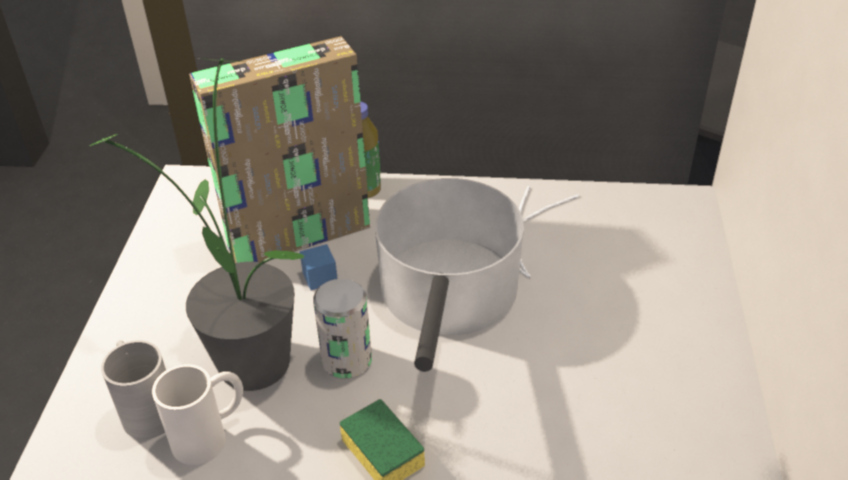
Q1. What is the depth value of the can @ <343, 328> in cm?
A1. 112

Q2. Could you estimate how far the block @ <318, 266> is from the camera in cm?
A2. 129

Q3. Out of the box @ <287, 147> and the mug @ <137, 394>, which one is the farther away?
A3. box

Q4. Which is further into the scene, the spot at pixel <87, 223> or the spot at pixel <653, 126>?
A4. spot at pixel <87, 223>

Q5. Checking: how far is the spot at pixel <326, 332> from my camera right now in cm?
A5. 113

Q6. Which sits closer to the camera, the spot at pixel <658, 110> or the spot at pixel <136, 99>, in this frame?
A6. spot at pixel <658, 110>

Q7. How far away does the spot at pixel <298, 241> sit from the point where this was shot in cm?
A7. 136

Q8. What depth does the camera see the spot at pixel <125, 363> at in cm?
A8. 112

